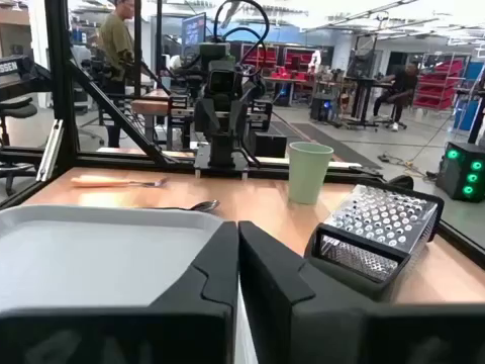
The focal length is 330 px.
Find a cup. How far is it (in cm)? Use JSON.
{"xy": [310, 155], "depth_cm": 61.4}
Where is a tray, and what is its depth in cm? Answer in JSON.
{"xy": [43, 257], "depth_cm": 40.6}
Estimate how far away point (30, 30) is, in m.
4.551
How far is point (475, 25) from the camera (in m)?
5.018
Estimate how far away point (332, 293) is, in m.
0.062
